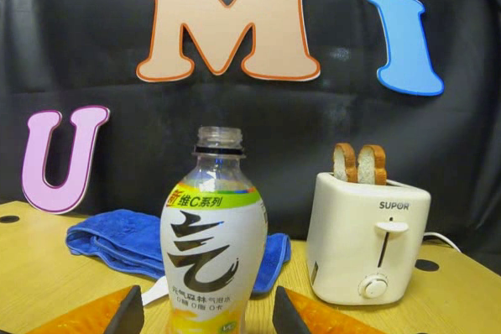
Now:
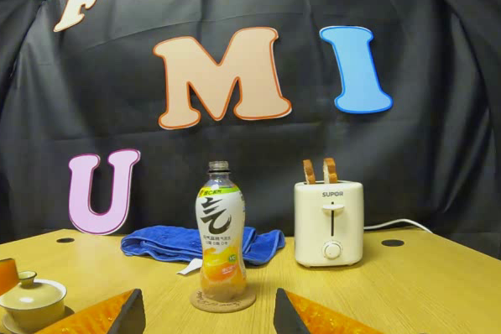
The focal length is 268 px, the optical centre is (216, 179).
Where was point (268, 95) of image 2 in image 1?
[290, 50]
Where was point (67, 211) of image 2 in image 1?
[20, 179]
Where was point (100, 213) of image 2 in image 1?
[55, 185]
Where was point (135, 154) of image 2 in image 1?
[103, 113]
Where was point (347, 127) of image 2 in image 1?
[388, 108]
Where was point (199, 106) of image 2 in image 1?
[194, 54]
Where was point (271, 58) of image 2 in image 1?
[299, 7]
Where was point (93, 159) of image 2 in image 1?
[54, 117]
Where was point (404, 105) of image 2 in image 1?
[456, 94]
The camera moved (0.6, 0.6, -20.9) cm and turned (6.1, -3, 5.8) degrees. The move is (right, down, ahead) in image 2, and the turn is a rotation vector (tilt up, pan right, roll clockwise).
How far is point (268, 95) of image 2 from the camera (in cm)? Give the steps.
Same point in image 1: (290, 50)
Lens distortion: too large to triangulate
Depth ≈ 71.4 cm
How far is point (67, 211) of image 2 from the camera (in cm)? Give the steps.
Same point in image 1: (20, 179)
Lens distortion: too large to triangulate
Depth ≈ 87.5 cm
